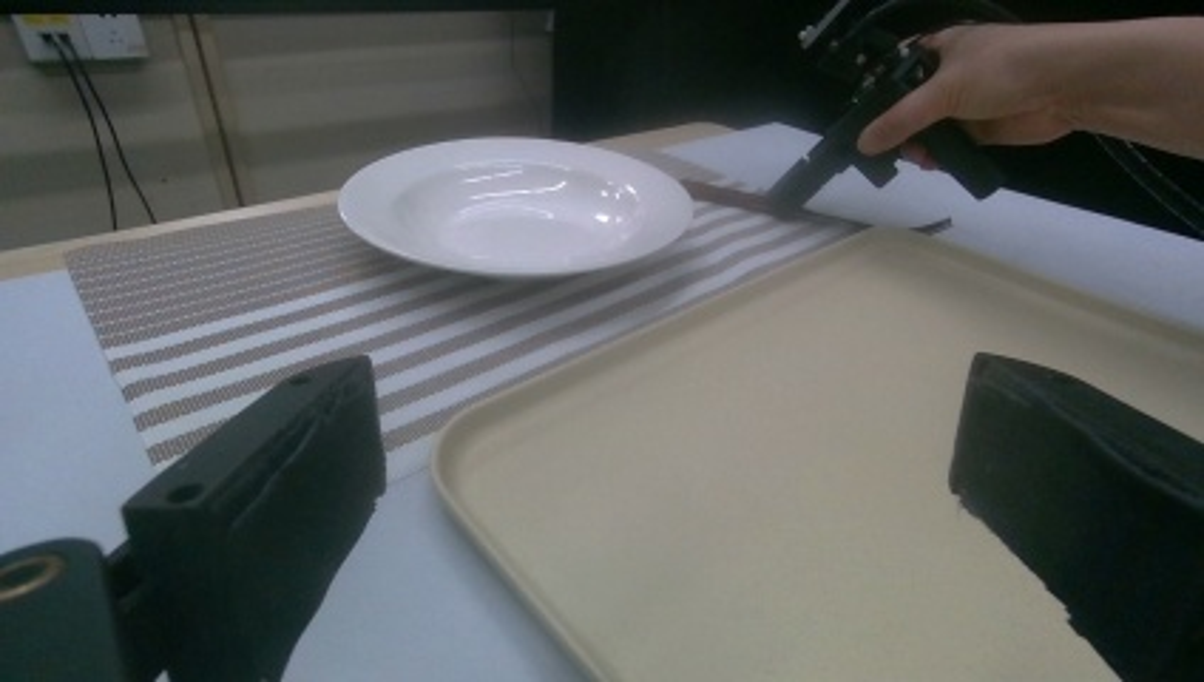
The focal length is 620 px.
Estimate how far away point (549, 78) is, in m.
1.829
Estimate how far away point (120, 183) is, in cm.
120.7
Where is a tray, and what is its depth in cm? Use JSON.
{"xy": [697, 490], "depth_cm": 23.2}
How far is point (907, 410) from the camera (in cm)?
27.9
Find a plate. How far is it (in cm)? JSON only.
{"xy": [498, 206], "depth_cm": 42.9}
